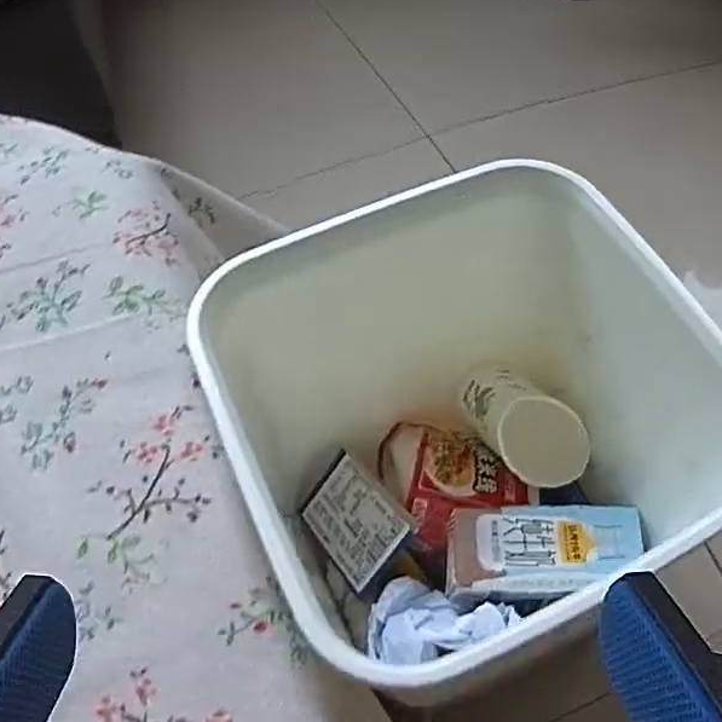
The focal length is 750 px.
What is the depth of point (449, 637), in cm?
39.8
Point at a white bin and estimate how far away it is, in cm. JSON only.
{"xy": [358, 321], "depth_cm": 41.9}
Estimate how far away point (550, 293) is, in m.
0.431
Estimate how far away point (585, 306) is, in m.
0.411
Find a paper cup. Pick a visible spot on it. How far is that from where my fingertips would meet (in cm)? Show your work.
Where the fingertips would meet: pixel (345, 587), depth ≈ 12.9 cm
Paper cup: pixel (526, 425), depth ≈ 45.3 cm
Forward = object depth - fingertip depth = 45.3 - 12.9 = 32.4 cm
Right of the fingertips ≈ 11.5 cm
Down from the fingertips ≈ -1.0 cm
Straight-line distance = √(forward² + right² + down²) = √(32.4² + 11.5² + (-1.0)²) = 34.4 cm
